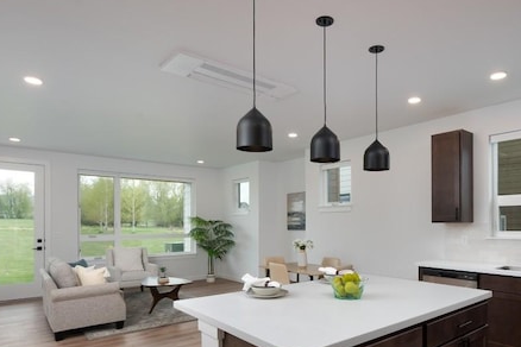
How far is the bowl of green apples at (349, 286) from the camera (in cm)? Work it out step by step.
Opposite edges: (331, 284), (363, 284)
Real size ≈ 20.1 cm
Size in the image = 363 - 331 = 32 px
Focal length ≈ 360 px
Distance from the camera = focal length · real size / size in the image = 360 · 20.1 / 32 = 226.1 cm
